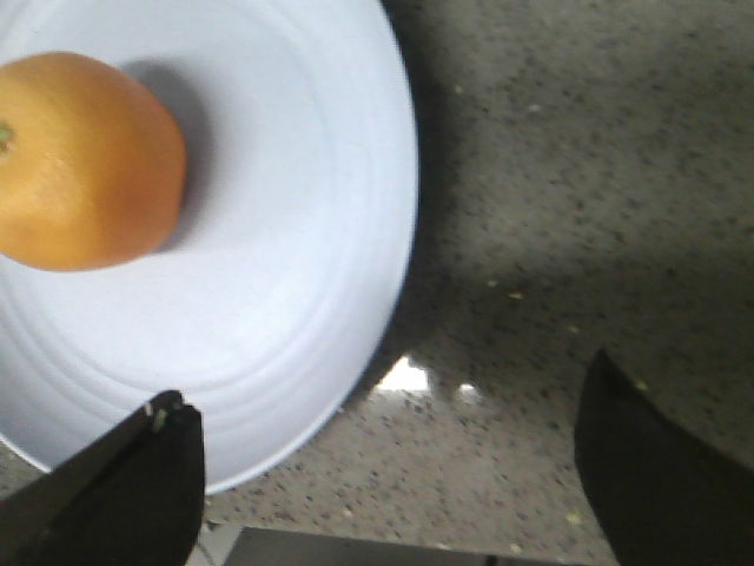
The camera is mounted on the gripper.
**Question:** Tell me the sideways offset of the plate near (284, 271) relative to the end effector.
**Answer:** left by 1.5 inches

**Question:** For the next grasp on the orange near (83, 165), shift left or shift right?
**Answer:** left

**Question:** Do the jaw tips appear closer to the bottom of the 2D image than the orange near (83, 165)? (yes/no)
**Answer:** yes

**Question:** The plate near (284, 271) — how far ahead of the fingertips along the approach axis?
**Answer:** 4.2 inches

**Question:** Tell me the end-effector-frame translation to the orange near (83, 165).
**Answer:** left by 3.6 inches / up by 1.5 inches / forward by 3.2 inches

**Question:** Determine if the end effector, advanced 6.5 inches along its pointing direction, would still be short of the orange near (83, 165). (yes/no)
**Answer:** no

